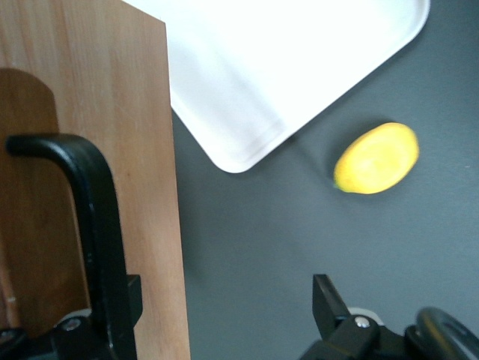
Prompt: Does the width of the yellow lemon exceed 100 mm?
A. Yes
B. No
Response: B

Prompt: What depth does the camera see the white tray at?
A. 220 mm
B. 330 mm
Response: B

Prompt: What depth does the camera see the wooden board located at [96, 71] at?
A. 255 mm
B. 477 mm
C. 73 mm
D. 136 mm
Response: D

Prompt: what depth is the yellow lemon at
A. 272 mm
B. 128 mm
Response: A

